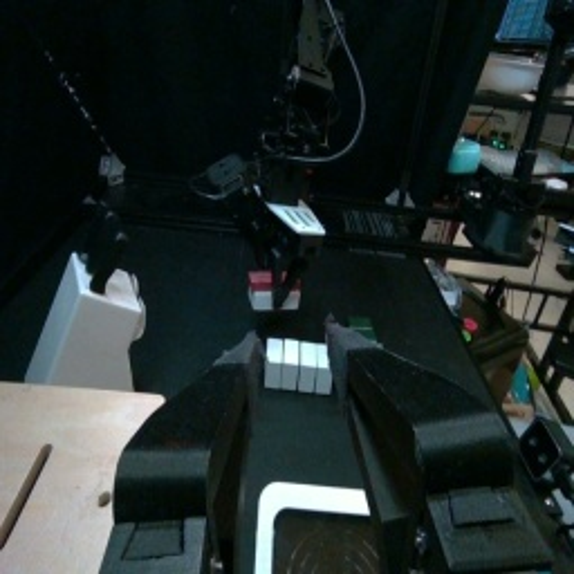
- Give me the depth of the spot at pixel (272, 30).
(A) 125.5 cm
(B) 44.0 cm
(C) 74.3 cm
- (C)
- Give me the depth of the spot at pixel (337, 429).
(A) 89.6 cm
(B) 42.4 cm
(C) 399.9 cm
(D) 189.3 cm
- (B)
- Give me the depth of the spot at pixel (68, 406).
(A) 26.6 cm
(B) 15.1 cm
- (A)
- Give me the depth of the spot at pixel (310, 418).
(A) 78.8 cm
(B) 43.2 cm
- (B)
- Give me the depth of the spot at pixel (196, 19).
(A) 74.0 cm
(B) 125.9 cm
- (A)
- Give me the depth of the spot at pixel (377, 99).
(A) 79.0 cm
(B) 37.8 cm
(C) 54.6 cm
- (A)
